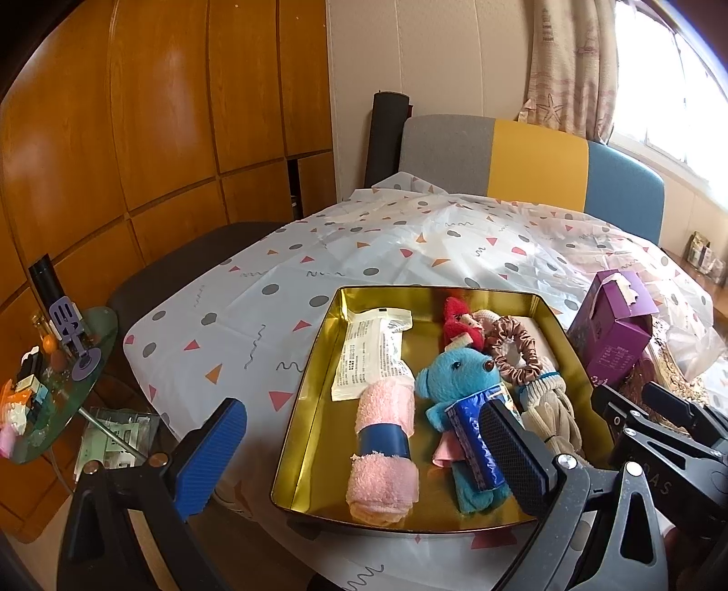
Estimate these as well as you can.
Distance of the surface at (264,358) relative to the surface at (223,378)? About 5.7 centimetres
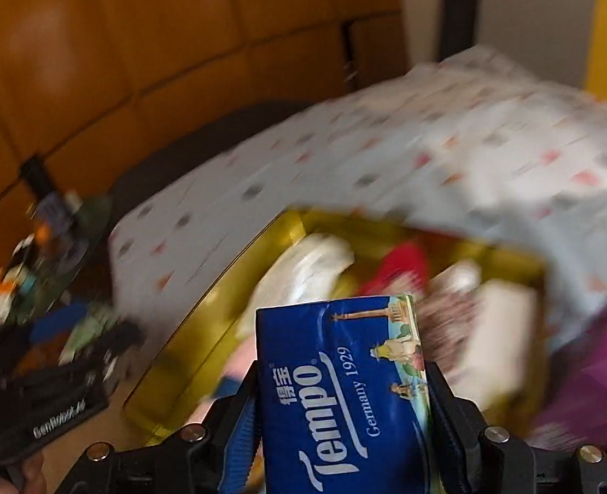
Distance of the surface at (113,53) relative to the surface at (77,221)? About 47.1 centimetres
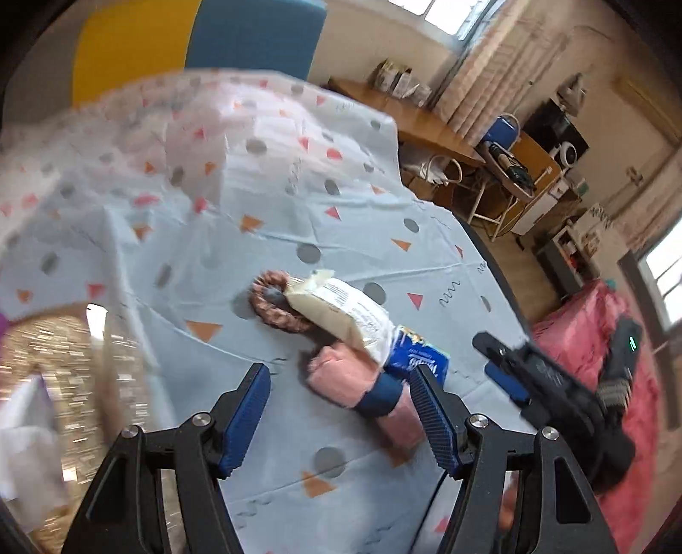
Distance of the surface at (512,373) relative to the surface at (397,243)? About 26.6 centimetres
